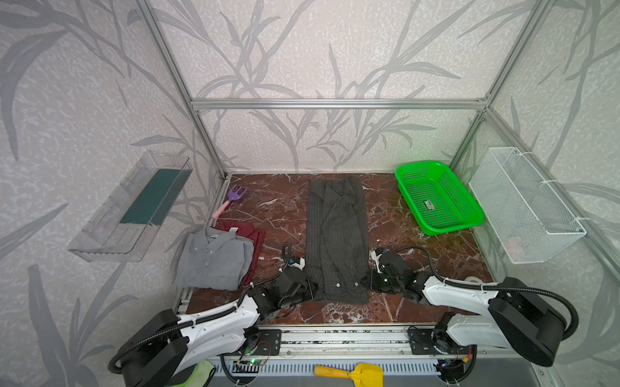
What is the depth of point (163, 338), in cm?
48.0
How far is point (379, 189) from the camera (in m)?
1.184
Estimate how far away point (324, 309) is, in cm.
82.7
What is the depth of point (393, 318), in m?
0.809
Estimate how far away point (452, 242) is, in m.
0.996
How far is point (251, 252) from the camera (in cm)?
90.2
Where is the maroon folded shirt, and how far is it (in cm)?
(222, 224), 102.5 cm
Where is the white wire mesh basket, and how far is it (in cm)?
(536, 224), 63.0 cm
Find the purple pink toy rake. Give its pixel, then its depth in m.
(235, 194), 1.142 m
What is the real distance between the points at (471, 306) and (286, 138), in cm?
94.5
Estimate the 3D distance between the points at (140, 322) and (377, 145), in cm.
113.2
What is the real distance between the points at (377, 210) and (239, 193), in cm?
66.3
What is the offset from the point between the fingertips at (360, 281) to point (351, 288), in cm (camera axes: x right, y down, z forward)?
-3.1, 2.4, -0.6
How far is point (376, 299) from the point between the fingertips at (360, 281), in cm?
8.2
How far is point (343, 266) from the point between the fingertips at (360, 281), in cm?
8.3
